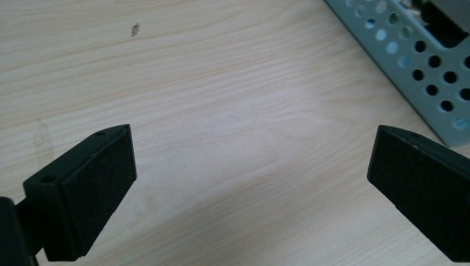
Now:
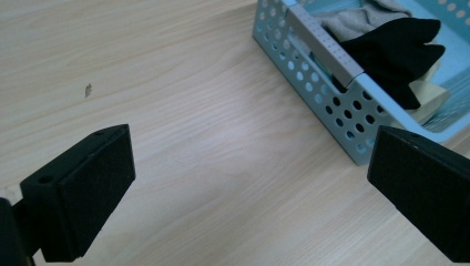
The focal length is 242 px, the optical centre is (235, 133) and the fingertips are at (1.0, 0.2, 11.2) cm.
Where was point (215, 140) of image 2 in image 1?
[275, 97]
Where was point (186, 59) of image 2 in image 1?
[245, 10]
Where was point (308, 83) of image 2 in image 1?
[393, 43]
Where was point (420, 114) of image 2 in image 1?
out of view
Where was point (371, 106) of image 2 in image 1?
out of view
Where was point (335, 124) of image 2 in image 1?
[423, 93]
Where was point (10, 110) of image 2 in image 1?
[52, 41]
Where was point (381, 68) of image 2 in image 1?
out of view
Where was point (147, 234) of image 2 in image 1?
[193, 191]
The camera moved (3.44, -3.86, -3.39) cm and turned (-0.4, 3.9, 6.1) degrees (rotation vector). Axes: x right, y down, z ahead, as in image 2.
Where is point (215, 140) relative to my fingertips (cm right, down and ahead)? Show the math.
In image 1: (275, 97)
Lens distortion: small
Without the rotation = (275, 97) rotated by (0.4, -3.9, -6.1) degrees = (254, 92)
Shift in y = 92 - 140 = -48 px
Pixels from centre = 92 - 133 = -41 px
Depth = (focal length × move down - pixels from centre × move ahead) / shift = (242 × (-3.86) - (-41) × (-3.39)) / (-48) = (-934.12 - 138.99) / (-48) = -1073.11 / (-48) = 22.4 cm
Right of the camera = (x - centre x) × depth / focal length = (215 - 235) × 22.4 / 242 = -1.9 cm
Down from the camera = (y - centre y) × depth / focal length = (140 - 133) × 22.4 / 242 = 0.6 cm
Offset = (right, down, depth) - fingertips = (-1.9, 0.6, 22.4) - (1.0, 0.2, 11.2) = (-2.9, 0.4, 11.2) cm
Between the fingers? no
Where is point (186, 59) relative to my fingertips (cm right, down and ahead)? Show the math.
In image 1: (245, 10)
Lens distortion: small
Without the rotation = (245, 10) rotated by (0.4, -3.9, -6.1) degrees = (215, 8)
Shift in y = 8 - 59 = -51 px
Pixels from centre = 8 - 133 = -125 px
Depth = (focal length × move down - pixels from centre × move ahead) / shift = (242 × (-3.86) - (-125) × (-3.39)) / (-51) = (-934.12 - 423.75) / (-51) = -1357.87 / (-51) = 26.6 cm
Right of the camera = (x - centre x) × depth / focal length = (186 - 235) × 26.6 / 242 = -5.4 cm
Down from the camera = (y - centre y) × depth / focal length = (59 - 133) × 26.6 / 242 = -8.1 cm
Offset = (right, down, depth) - fingertips = (-5.4, -8.1, 26.6) - (1.0, 0.2, 11.2) = (-6.4, -8.3, 15.4) cm
Between the fingers? no
